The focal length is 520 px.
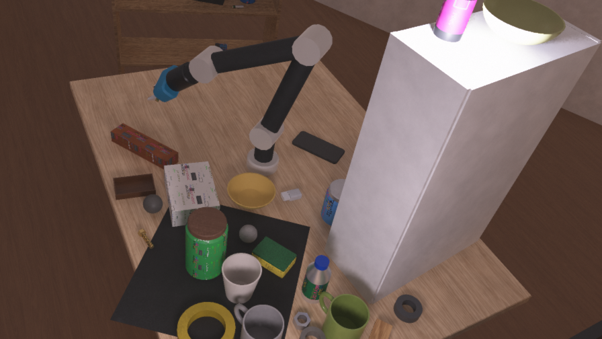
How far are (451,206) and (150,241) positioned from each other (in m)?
0.662

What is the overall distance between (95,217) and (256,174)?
1093 millimetres

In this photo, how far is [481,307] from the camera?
1.195 meters

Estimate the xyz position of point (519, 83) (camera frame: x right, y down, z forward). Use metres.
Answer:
(0.358, -0.141, 0.846)

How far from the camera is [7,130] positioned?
241.3 cm

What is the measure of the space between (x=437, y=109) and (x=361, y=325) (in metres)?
0.500

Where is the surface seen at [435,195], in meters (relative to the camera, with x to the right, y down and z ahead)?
(0.246, 0.047, 0.947)

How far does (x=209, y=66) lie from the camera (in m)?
1.205

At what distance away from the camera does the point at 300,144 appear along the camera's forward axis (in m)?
1.497

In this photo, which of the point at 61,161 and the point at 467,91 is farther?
the point at 61,161

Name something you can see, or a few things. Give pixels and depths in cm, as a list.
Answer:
- bottle (316, 279): 107.3 cm
- cup (240, 275): 112.9 cm
- bolt (145, 237): 117.3 cm
- phone (318, 147): 150.1 cm

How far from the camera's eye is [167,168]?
1280 mm

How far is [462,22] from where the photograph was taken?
32.80 inches

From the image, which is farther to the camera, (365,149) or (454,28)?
(365,149)

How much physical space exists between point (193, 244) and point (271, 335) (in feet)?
0.803

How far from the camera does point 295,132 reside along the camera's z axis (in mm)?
1546

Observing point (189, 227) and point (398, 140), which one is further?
point (189, 227)

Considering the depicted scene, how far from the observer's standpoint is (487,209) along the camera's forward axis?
3.973 feet
